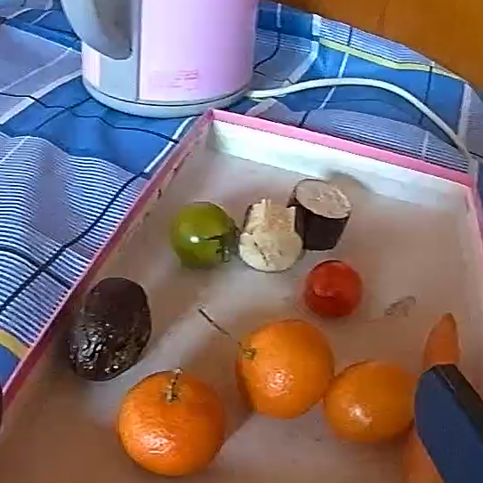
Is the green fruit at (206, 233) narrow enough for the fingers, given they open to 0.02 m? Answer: no
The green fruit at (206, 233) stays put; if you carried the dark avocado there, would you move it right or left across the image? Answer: right
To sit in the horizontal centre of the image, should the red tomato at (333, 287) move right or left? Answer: left
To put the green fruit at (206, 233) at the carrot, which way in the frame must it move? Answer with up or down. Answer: down
